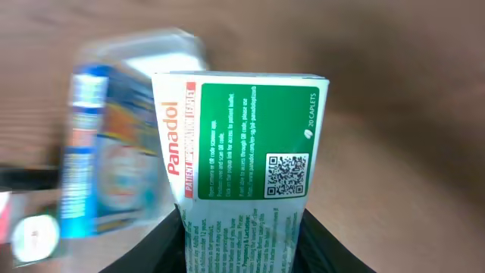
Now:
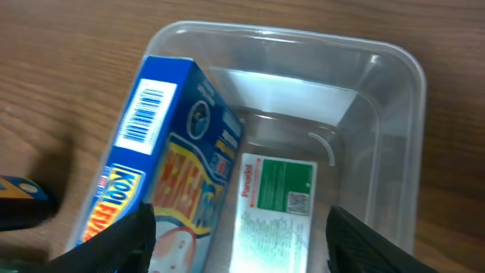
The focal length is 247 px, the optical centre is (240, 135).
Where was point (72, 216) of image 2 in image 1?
hidden
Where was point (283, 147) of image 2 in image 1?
hidden
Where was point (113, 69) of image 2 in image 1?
hidden
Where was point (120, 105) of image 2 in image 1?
hidden
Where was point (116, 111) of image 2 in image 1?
hidden
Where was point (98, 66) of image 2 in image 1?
hidden
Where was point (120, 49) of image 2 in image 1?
hidden
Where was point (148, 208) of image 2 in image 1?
on the gripper
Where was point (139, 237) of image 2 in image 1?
on the gripper
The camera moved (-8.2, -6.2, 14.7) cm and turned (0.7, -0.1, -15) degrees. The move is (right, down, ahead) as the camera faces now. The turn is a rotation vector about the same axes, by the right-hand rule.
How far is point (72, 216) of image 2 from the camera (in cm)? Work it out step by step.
Match in image 1: hidden, so can't triangulate
Depth ≈ 21.7 cm
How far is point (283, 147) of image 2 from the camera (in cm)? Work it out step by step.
Match in image 1: hidden, so can't triangulate
Depth ≈ 20.0 cm
